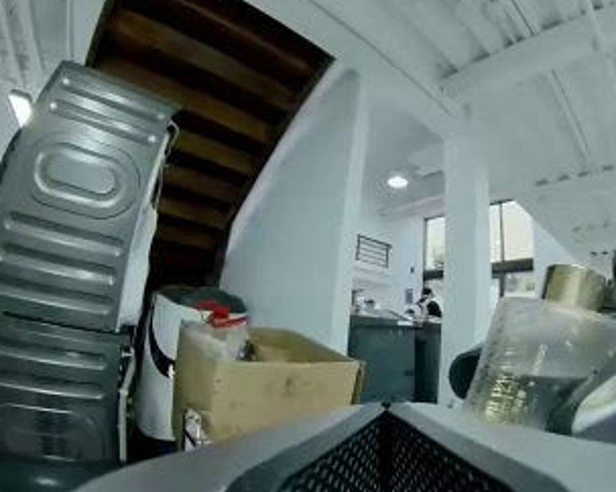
1. Can you measure the bottle at 541,356 to point 334,232?
A. 5.8 m B. 2.8 m C. 1.4 m D. 0.7 m
C
2. Give me the depth of the bottle at 541,356. Measure in m. Roughly is fine.
0.1 m
3. Camera distance of point 283,303?
A. 2.8 m B. 1.8 m
B
4. I want to know how far point 190,244 is from the camera.
A. 1.4 m B. 2.6 m
B
5. Work out how far point 450,194 is from the camera's viewpoint.
A. 3.4 m B. 1.9 m C. 6.1 m
B
6. Give the depth of point 240,259 relative to the camera.
A. 3.9 m B. 1.7 m C. 2.6 m
C
7. How far do you reckon point 240,259 is from point 163,342?
A. 1.0 m B. 0.6 m
A
